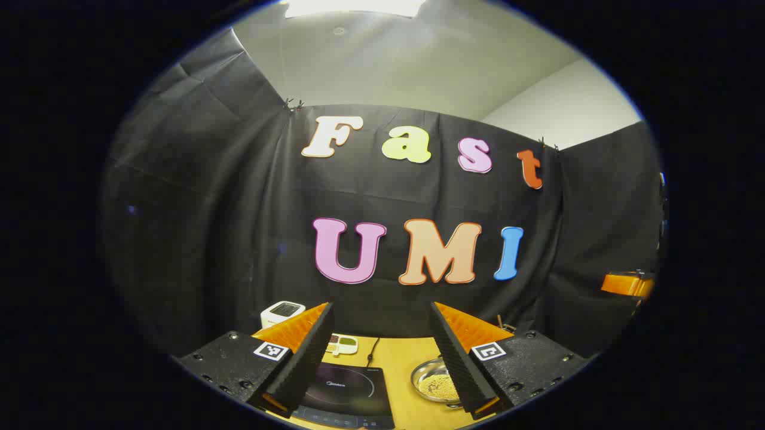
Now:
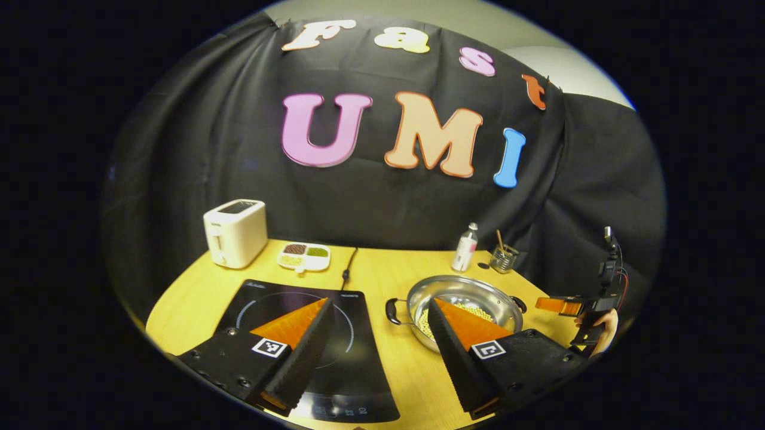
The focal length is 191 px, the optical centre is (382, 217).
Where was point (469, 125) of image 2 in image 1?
[469, 237]
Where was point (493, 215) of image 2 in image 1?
[495, 304]
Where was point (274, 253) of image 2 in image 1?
hidden
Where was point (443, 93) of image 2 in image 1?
[445, 208]
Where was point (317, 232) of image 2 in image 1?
[346, 327]
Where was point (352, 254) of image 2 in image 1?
[374, 343]
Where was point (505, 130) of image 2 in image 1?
[503, 230]
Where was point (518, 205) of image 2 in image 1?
[520, 288]
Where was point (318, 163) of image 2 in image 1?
[346, 281]
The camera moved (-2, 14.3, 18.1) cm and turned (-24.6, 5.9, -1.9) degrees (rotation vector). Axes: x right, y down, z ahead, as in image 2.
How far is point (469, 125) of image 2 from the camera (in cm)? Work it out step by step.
Same point in image 1: (469, 237)
Lens distortion: too large to triangulate
Depth ≈ 53.0 cm
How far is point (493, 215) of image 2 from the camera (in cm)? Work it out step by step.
Same point in image 1: (495, 304)
Lens distortion: too large to triangulate
Depth ≈ 72.1 cm
